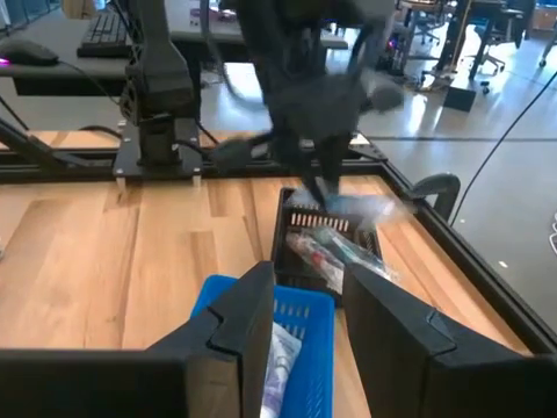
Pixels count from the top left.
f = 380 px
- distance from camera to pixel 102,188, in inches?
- 21.0in
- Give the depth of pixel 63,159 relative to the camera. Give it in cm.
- 52.6cm
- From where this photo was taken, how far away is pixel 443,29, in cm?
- 446.9cm
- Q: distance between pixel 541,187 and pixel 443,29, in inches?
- 107.5in
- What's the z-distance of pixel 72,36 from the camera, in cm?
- 93.1cm
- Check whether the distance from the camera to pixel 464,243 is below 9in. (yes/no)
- no
